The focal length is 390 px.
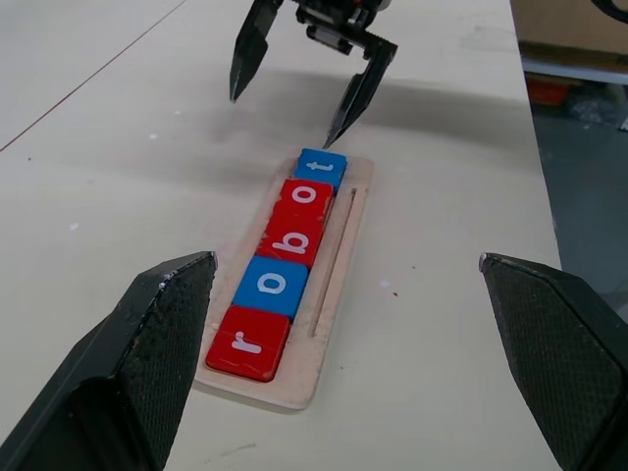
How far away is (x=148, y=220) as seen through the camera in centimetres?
22.6

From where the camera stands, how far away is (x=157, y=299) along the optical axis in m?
0.070

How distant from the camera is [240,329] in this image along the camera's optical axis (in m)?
0.177

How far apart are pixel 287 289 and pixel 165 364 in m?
0.120

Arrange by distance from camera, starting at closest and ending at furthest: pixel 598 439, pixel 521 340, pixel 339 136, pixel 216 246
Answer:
pixel 598 439, pixel 521 340, pixel 216 246, pixel 339 136

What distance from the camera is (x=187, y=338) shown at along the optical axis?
0.083 m

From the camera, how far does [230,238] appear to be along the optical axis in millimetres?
219

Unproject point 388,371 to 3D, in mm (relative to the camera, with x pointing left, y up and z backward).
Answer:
(-33, -60, -172)

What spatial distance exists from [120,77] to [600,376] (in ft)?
1.237

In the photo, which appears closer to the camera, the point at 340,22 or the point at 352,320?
the point at 352,320

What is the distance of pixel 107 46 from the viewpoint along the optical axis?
1.192 ft

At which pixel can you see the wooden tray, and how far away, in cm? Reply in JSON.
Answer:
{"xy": [331, 295], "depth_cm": 19.3}

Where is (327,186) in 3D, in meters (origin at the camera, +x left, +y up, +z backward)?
(-0.008, 0.031, -0.234)

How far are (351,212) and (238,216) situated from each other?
67 millimetres

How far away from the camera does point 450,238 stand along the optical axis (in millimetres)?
223

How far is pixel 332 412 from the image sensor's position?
0.161 meters

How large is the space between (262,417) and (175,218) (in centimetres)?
12.5

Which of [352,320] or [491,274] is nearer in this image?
[491,274]
